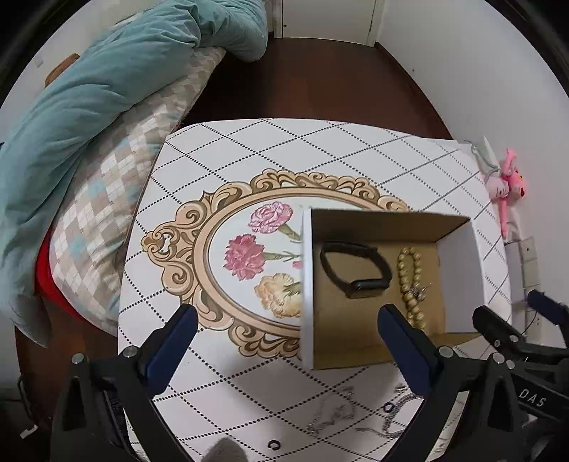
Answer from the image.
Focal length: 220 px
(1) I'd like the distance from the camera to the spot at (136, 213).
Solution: 25.9 centimeters
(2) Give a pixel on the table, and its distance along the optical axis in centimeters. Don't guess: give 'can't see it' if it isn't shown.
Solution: (284, 149), 27.1 centimeters
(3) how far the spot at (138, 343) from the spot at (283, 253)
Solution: 20.2 centimeters
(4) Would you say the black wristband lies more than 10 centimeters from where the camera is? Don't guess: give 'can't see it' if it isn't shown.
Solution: yes
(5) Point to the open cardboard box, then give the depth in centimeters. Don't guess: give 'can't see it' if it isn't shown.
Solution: (458, 269), 18.3 centimeters
